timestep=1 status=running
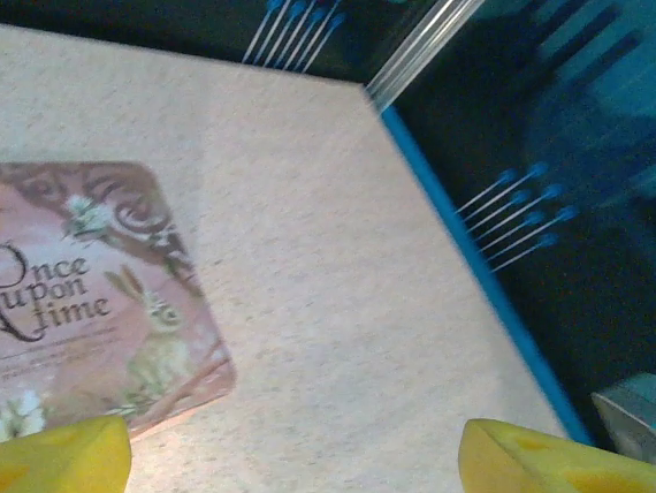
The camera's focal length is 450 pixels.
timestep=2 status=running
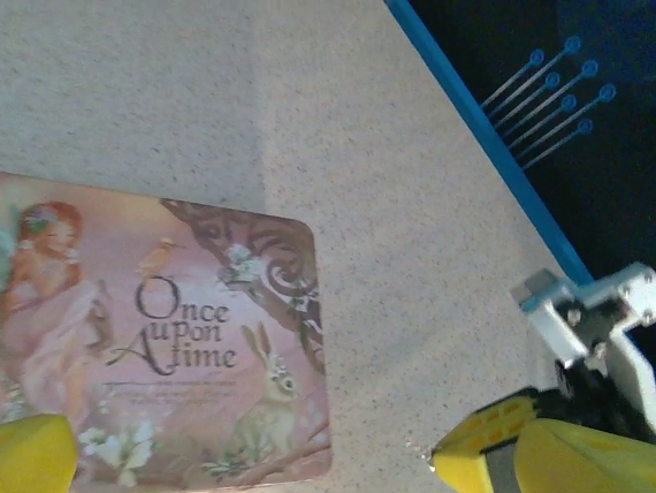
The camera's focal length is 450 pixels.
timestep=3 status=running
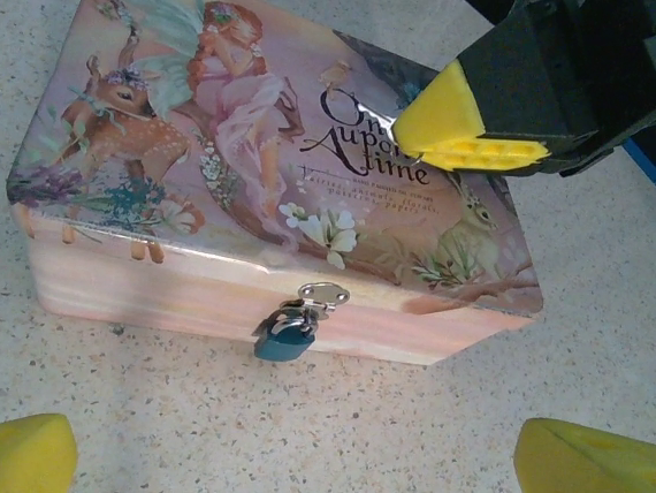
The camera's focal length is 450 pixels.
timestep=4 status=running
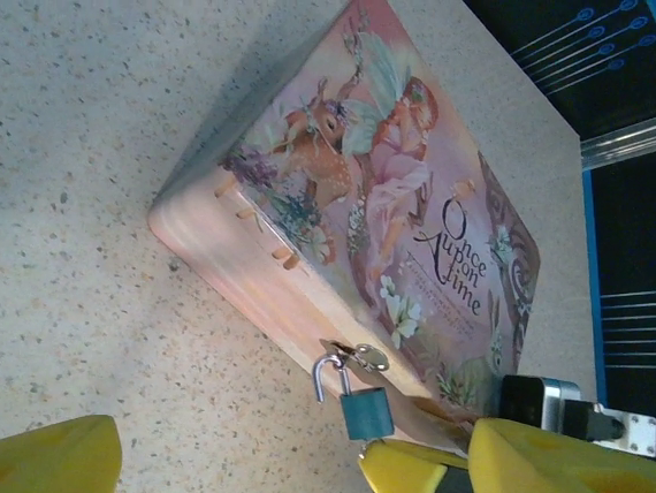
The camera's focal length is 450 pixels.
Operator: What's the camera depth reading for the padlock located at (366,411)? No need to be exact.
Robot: About 228mm.
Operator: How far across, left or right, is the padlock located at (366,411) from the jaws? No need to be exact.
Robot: 37mm to the right.
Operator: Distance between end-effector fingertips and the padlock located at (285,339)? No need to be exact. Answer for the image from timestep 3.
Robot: About 124mm.
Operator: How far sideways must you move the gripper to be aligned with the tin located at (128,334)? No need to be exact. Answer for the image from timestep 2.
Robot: 94mm to the left.
